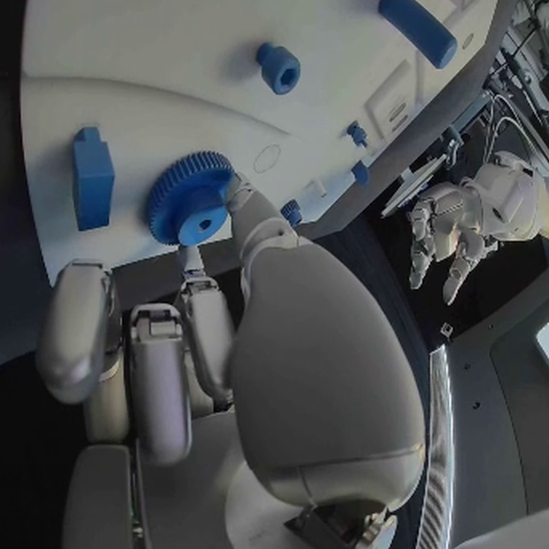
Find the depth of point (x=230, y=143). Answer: Maybe 4.4 in.
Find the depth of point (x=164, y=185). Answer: Maybe 3.8 in.
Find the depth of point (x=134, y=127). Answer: Maybe 2.6 in.
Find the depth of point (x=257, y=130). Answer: Maybe 4.6 in.
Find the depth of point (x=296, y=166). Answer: Maybe 7.0 in.
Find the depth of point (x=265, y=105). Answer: Maybe 3.7 in.
